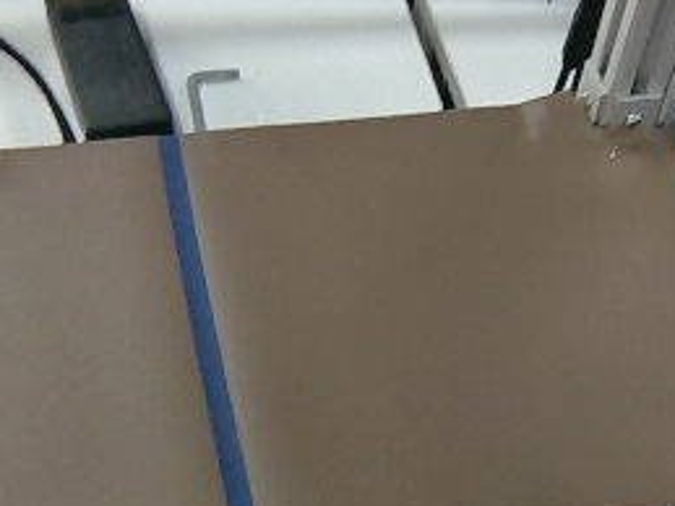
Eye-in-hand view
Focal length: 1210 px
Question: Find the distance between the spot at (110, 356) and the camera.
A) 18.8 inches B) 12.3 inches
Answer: A

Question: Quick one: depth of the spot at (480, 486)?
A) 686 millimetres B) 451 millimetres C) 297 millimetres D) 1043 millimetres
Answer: B

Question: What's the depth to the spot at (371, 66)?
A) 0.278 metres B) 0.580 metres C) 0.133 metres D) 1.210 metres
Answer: B

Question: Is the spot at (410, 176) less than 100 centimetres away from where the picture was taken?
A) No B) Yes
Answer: B

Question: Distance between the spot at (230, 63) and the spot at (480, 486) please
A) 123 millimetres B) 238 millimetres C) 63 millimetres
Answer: B

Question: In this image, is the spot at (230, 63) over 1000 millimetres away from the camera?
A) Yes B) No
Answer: B

